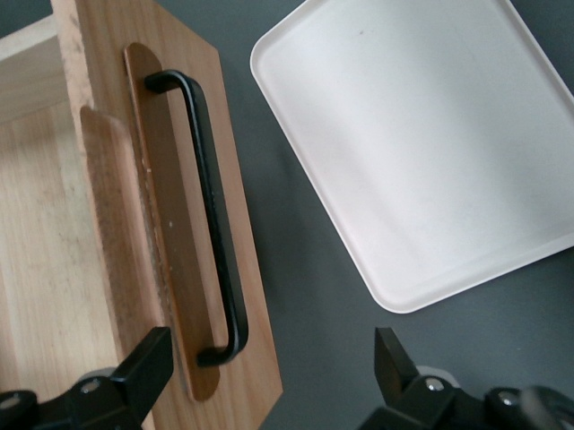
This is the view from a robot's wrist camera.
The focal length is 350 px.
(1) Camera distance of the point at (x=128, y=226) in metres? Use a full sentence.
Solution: From where the picture was taken, the point at (x=128, y=226) is about 0.175 metres away.
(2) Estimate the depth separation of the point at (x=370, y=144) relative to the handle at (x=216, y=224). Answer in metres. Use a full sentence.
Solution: The front-to-back separation from the handle at (x=216, y=224) back to the point at (x=370, y=144) is 0.227 metres.
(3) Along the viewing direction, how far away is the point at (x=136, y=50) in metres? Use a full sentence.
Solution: The distance between the lens and the point at (x=136, y=50) is 0.186 metres.
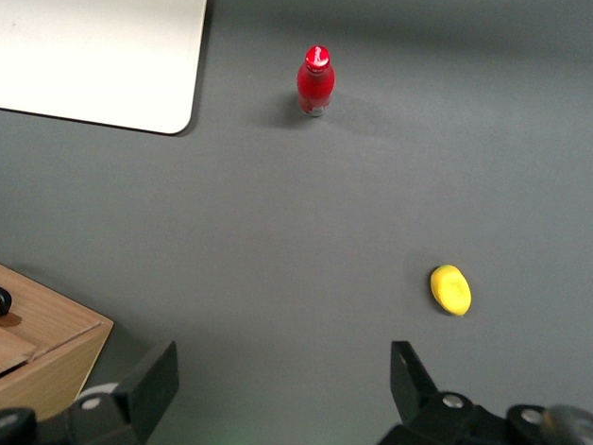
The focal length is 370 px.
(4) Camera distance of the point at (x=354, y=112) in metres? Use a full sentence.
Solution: From where the picture was taken, the point at (x=354, y=112) is about 0.603 metres away.
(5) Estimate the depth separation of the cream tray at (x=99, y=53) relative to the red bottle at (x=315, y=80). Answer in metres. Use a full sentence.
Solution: The front-to-back separation from the red bottle at (x=315, y=80) back to the cream tray at (x=99, y=53) is 0.130 metres.
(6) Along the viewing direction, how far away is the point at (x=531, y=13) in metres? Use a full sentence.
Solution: The distance between the lens and the point at (x=531, y=13) is 0.591 metres.
